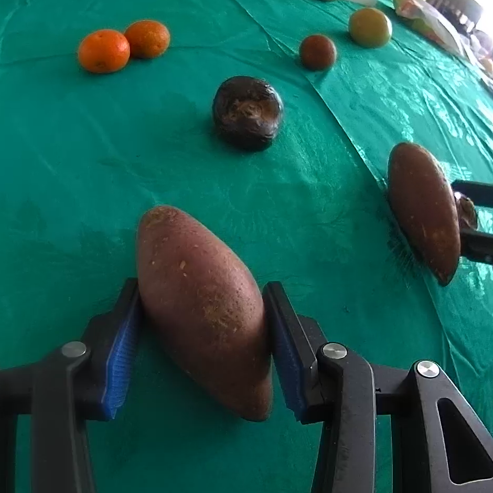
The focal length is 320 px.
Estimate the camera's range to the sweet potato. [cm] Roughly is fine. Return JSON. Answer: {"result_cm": 9}
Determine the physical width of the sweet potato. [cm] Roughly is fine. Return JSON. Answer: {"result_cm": 4}
